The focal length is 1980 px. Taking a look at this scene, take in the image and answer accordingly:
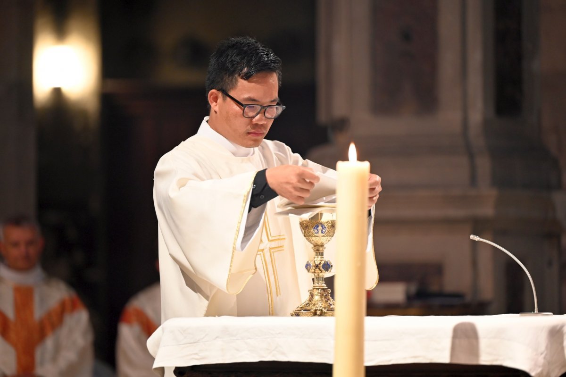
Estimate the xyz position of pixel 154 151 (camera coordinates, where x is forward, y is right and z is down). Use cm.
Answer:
(1922, -124, -36)

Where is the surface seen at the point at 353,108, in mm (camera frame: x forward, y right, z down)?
(14141, 499, -572)

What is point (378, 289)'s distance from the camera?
12383mm

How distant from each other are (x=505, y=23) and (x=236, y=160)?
817 cm

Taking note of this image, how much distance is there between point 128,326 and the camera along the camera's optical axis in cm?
1454

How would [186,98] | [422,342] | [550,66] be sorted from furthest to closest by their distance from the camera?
[186,98] → [550,66] → [422,342]

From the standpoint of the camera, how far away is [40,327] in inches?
576

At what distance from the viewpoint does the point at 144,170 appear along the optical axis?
19094mm

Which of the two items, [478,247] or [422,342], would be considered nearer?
[422,342]

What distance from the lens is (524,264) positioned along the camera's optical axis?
45.0 ft

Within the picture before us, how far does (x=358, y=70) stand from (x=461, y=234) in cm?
143

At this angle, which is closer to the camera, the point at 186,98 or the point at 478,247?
the point at 478,247

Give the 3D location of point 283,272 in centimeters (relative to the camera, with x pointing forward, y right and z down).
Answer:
(650, 0, 28)

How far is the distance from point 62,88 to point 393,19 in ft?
16.6

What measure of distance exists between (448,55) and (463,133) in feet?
1.84

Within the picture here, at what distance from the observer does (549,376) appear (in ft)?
14.8

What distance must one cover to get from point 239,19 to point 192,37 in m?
0.49

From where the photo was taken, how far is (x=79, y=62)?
18.4 meters

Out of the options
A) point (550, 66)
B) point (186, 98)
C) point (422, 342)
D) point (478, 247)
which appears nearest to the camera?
point (422, 342)

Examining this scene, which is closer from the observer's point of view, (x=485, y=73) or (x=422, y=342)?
(x=422, y=342)

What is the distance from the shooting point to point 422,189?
45.0 feet

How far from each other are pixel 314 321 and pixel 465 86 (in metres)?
9.57

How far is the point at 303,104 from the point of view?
1875 centimetres
